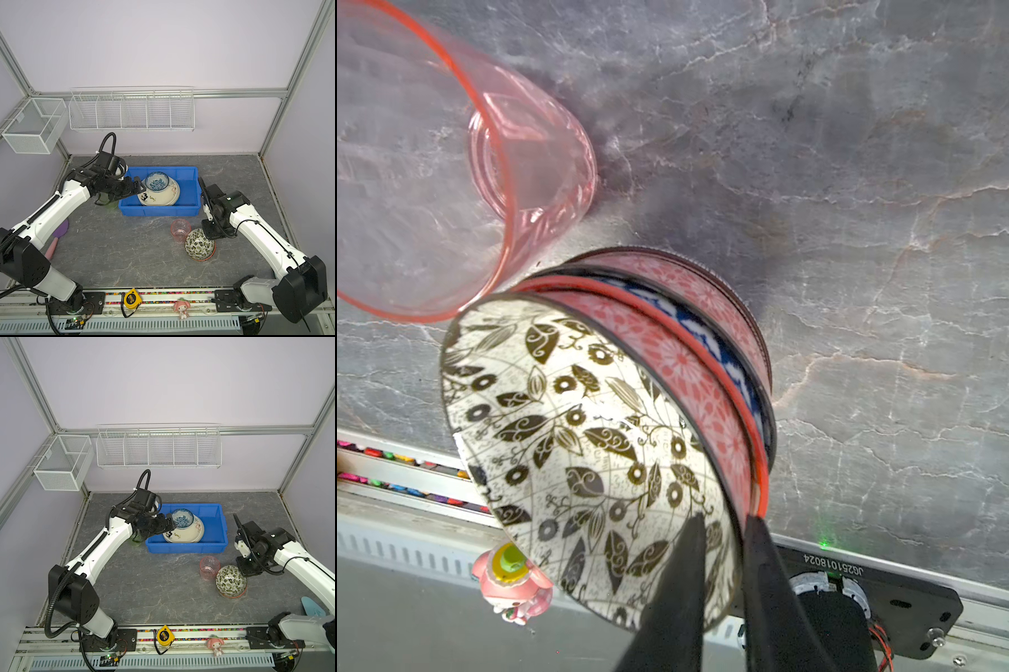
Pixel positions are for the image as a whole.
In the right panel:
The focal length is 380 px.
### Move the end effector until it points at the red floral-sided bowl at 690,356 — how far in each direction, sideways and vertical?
Left: 7 mm / up: 34 mm

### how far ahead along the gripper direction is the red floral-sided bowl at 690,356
26 mm

